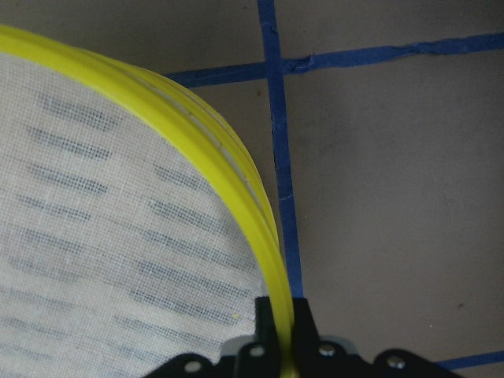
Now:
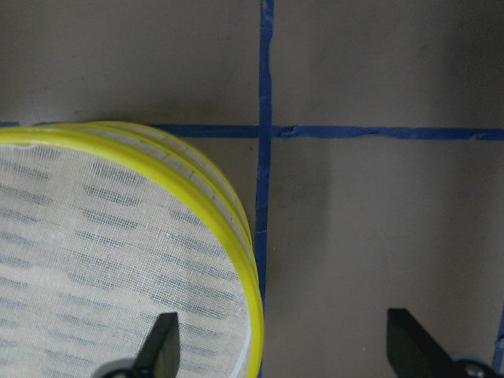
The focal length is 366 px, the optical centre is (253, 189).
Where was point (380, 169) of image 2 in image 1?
[427, 98]
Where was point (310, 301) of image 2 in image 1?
[358, 276]
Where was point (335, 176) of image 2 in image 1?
[370, 115]
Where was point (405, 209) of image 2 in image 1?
[464, 145]
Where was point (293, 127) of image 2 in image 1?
[309, 58]
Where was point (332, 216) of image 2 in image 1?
[373, 167]
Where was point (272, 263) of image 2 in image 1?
[305, 235]
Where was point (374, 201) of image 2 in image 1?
[423, 141]
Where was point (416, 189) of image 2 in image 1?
[475, 117]
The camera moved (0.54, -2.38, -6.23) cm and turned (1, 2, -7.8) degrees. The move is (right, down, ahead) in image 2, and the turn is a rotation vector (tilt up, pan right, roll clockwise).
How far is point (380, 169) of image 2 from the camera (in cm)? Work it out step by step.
Match in image 1: (427, 98)
Lens distortion: small
Corrected for the turn = (427, 98) rotated by (-1, -2, 7.8) degrees = (421, 129)
Disparity in x = 421 − 380 = 41 px
Pixels from centre = 421 − 253 = 168 px
Depth = (focal length × move right − pixels from centre × move ahead) / disparity = (366 × 0.54 − 168 × (-6.23)) / 41 = (197.64 − (-1046.64)) / 41 = 1244.28 / 41 = 30.3 cm
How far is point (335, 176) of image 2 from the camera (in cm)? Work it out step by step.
Match in image 1: (370, 115)
Lens distortion: small
Corrected for the turn = (370, 115) rotated by (-1, -2, 7.8) degrees = (364, 138)
Disparity in y = 138 − 176 = -38 px
Pixels from centre = 138 − 189 = -51 px
Depth = (focal length × move down − pixels from centre × move ahead) / disparity = (366 × (-2.38) − (-51) × (-6.23)) / (-38) = (-871.08 − 317.73) / (-38) = -1188.81 / (-38) = 31.3 cm
